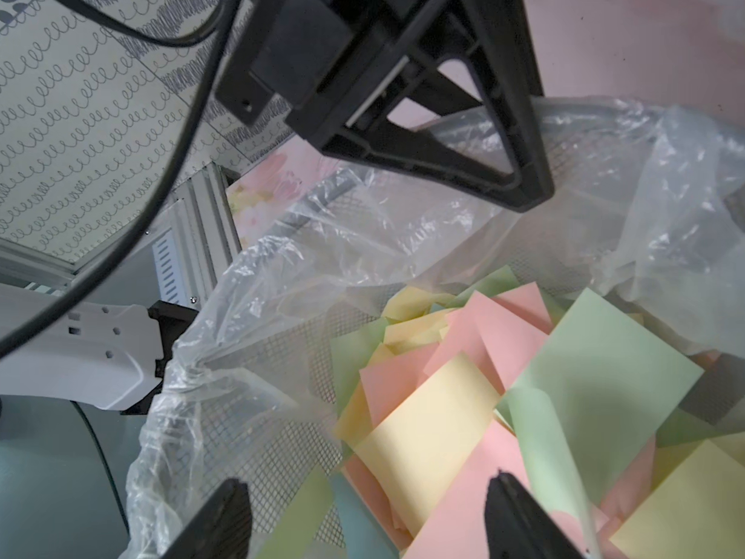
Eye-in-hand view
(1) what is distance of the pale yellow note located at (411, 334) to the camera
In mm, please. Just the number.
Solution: 225
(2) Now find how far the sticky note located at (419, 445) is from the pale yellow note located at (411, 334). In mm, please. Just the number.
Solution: 54
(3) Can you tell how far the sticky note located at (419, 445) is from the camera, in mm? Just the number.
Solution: 194
